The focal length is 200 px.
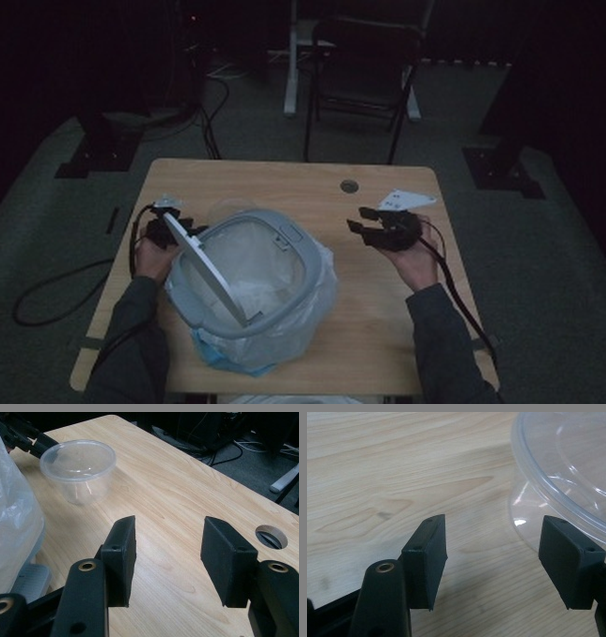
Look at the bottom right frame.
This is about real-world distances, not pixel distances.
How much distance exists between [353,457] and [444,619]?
0.14 m

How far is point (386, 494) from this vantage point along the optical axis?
158 mm

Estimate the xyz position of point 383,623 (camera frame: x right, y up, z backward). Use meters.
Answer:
(-0.016, -0.022, -0.047)

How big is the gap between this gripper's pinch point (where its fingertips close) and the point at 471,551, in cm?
3.3

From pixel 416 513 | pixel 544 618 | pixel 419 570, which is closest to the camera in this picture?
pixel 419 570

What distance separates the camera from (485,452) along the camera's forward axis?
191mm

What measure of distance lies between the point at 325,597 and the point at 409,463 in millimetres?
113

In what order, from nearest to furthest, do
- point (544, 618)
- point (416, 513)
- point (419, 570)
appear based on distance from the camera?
point (419, 570) < point (544, 618) < point (416, 513)

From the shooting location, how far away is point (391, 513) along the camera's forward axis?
0.15 m

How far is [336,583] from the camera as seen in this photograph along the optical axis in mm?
125

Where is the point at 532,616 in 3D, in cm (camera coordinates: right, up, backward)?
(4.8, -5.8, -12.4)

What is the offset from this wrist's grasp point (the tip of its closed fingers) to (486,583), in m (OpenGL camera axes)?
(0.000, -0.031, -0.020)

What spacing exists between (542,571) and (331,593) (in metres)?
0.13

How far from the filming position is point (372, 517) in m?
0.15

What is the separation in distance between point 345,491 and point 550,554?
0.14 m

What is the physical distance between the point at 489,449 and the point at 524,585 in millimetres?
131

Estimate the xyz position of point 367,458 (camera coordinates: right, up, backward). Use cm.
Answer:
(-7.3, 5.4, -17.3)

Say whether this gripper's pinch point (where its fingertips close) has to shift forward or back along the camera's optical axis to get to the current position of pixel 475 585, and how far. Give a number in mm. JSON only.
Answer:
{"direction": "forward", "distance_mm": 19}

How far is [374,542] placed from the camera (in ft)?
0.45

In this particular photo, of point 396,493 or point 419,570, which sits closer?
point 419,570

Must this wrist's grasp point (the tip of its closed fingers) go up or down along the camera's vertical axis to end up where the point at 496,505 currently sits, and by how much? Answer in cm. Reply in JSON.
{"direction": "up", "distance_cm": 2.3}

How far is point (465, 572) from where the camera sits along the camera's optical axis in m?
0.13

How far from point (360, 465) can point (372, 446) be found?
0.072 feet

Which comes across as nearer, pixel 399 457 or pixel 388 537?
pixel 388 537

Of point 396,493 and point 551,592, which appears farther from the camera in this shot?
point 396,493

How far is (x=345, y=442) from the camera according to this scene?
17.9cm

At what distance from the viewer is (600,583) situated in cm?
6.5
